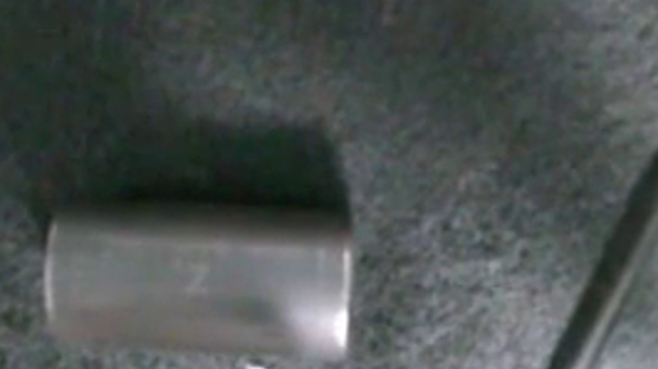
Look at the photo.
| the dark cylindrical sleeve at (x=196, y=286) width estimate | 20mm |
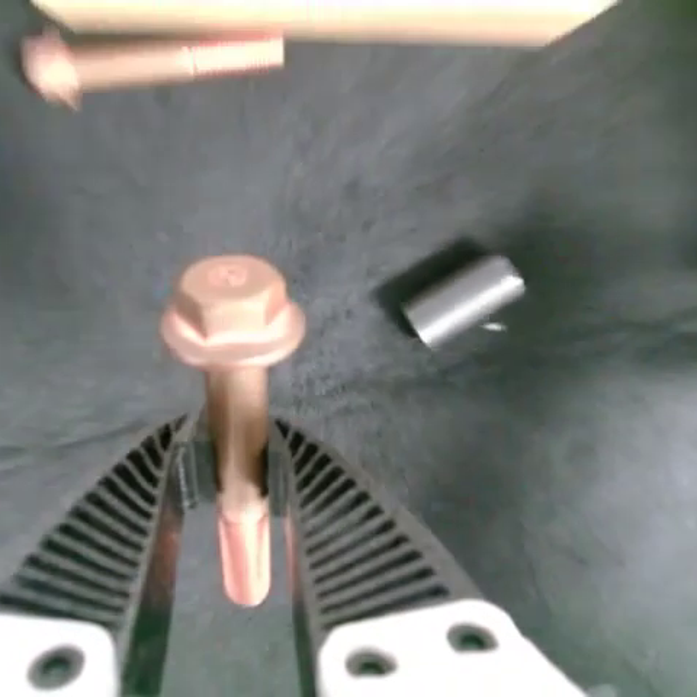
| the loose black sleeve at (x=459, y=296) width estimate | 16mm |
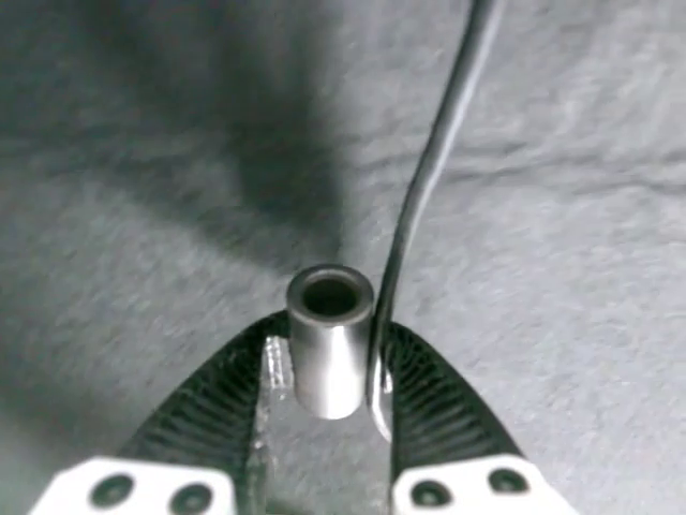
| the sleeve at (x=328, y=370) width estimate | 19mm |
